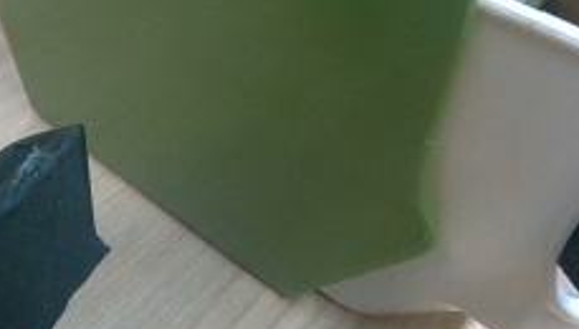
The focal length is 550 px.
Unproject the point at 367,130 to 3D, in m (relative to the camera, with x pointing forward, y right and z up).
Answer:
(0.100, 0.014, 0.006)

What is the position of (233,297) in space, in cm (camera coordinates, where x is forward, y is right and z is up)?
(16.9, -1.7, -4.0)

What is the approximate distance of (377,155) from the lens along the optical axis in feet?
0.337

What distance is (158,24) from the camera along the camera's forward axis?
118 mm

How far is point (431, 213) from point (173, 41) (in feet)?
0.214

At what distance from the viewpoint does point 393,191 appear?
4.18 inches

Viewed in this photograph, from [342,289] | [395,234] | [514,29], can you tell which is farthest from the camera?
[342,289]

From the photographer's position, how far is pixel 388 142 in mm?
99

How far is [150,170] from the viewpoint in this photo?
0.169 metres

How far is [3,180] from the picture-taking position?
0.249 ft

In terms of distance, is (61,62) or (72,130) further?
(61,62)

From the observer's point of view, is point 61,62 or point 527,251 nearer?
point 527,251

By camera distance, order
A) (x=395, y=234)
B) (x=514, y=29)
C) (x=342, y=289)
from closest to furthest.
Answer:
(x=514, y=29)
(x=395, y=234)
(x=342, y=289)

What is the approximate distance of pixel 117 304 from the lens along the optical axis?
164mm

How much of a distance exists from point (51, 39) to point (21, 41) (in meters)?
0.021

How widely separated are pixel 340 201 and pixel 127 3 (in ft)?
0.212

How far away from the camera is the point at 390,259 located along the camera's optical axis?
0.121 meters

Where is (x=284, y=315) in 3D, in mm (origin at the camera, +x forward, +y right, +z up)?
(167, -2, -45)

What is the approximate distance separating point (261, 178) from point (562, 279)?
2.65 inches

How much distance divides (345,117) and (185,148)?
0.194 feet

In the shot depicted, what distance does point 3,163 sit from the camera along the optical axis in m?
0.081

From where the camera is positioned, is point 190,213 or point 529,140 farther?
point 190,213
